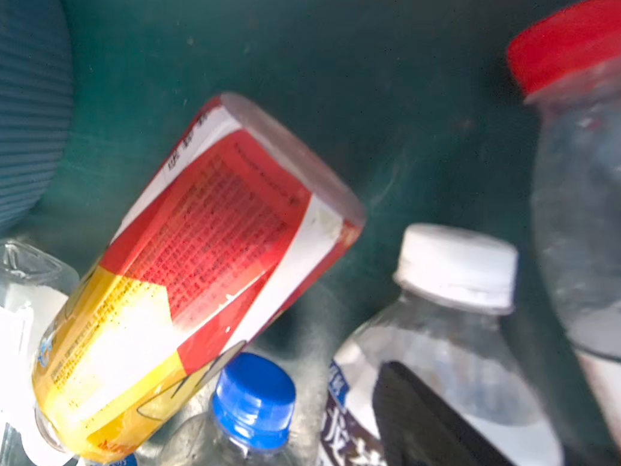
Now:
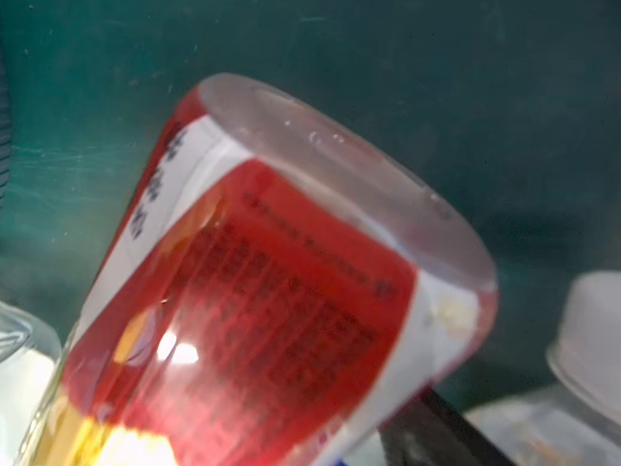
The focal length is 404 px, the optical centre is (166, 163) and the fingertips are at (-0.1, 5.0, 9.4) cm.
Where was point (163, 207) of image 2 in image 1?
[190, 152]
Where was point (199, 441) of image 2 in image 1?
[185, 288]
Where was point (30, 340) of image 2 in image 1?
[57, 275]
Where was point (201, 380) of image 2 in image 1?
[193, 250]
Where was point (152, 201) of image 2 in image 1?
[184, 148]
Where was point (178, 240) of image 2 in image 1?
[195, 169]
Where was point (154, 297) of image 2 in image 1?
[174, 201]
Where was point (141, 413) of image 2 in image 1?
[152, 271]
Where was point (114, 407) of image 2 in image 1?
[136, 268]
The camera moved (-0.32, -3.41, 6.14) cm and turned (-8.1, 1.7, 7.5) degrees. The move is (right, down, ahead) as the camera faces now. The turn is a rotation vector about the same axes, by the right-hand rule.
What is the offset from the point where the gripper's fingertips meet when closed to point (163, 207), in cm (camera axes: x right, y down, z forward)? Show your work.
In image 1: (190, 152)
Lens distortion: small
With the camera's turn undone = (190, 152) rotated by (8.1, -1.7, -7.5) degrees = (173, 92)
Shift in y = 92 - 207 = -115 px
Pixels from centre = 92 - 163 = -71 px
Depth = (focal length · move down - pixels from centre · move ahead) / shift = (404 · (-3.41) - (-71) · 6.14) / (-115) = (-1377.64 - (-435.94)) / (-115) = -941.7 / (-115) = 8.2 cm
Right of the camera = (x - centre x) · depth / focal length = (163 - 166) · 8.2 / 404 = -0.1 cm
Down from the camera = (y - centre y) · depth / focal length = (207 - 163) · 8.2 / 404 = 0.9 cm
Offset = (right, down, depth) - fingertips = (-0.1, 0.9, 8.2) - (-0.1, 5.0, 9.4) = (0.0, -4.1, -1.2) cm
Between the fingers? no
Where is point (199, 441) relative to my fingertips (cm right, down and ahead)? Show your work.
In image 1: (185, 288)
Lens distortion: small
With the camera's turn undone = (185, 288) rotated by (8.1, -1.7, -7.5) degrees = (185, 225)
Shift in y = 225 - 441 = -216 px
Pixels from centre = 225 - 163 = 62 px
Depth = (focal length · move down - pixels from centre · move ahead) / shift = (404 · (-3.41) - 62 · 6.14) / (-216) = (-1377.64 - 380.68) / (-216) = -1758.32 / (-216) = 8.1 cm
Right of the camera ≈ 0.7 cm
Down from the camera ≈ 5.3 cm
Offset = (right, down, depth) - fingertips = (0.7, 5.3, 8.1) - (-0.1, 5.0, 9.4) = (0.8, 0.3, -1.3) cm
Between the fingers? yes
